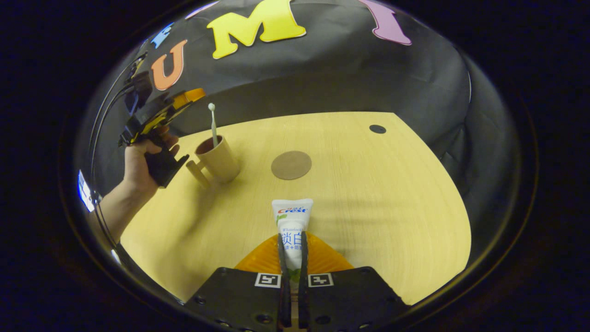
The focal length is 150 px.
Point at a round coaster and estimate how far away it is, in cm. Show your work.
Position in the image: (291, 165)
Edges: (271, 168), (311, 162)
Span in pixels = √((311 − 271)² + (168 − 162)²) = 40 px
Real span ≈ 9.3 cm
Distance = focal length × real span ÷ span in pixels = 150 × 9.3 ÷ 40 = 34.9 cm
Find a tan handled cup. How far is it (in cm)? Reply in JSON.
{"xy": [219, 159], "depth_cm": 28.0}
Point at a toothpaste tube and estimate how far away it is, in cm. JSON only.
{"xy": [291, 224], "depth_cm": 14.0}
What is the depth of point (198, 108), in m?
0.476
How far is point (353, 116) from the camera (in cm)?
44.9
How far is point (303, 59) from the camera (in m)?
0.324
